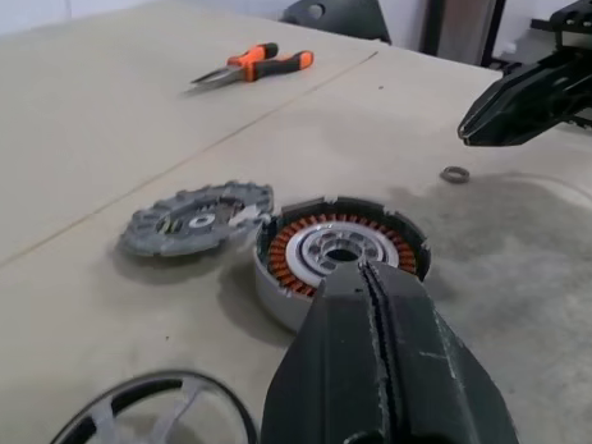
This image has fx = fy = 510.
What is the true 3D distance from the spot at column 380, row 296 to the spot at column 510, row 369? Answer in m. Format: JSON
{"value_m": 0.167}

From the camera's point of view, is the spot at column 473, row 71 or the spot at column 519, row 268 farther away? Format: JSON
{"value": "spot at column 473, row 71"}

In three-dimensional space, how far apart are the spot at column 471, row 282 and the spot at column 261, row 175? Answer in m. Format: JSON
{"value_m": 0.159}

